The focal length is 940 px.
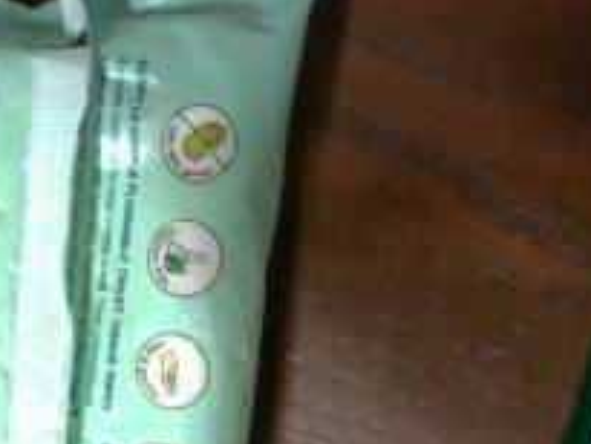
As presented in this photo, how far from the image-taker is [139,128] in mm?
158

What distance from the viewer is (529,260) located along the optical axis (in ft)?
0.528

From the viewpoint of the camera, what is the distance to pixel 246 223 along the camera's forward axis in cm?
15.6

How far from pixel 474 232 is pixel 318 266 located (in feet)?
0.084

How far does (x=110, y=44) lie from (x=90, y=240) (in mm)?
34

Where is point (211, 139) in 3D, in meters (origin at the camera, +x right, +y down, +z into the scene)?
(-0.014, -0.013, 0.156)

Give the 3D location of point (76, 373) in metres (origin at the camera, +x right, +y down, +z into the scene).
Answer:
(-0.037, 0.026, 0.156)

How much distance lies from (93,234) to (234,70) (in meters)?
0.036

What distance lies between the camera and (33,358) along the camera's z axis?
0.157m

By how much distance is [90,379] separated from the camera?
0.512 ft

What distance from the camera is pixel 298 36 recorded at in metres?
0.162

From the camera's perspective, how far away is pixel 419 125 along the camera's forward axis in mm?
166

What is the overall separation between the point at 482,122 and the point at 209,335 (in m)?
0.056

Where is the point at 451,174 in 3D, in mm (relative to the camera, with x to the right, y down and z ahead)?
(24, -7, 165)

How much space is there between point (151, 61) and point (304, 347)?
5.6 centimetres

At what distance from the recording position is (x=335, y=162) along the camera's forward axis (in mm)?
169

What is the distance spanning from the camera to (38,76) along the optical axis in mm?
161

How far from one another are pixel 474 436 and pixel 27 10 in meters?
0.111
